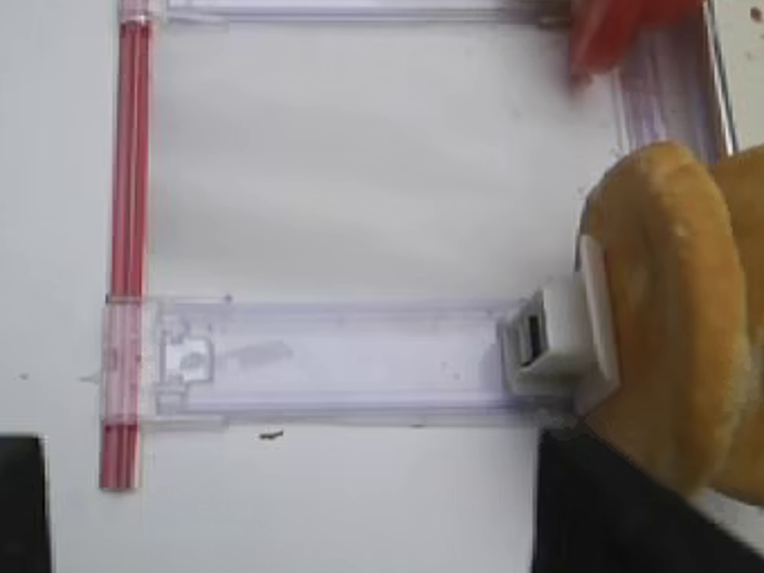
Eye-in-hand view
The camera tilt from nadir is 19°.
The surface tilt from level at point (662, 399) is 89°.
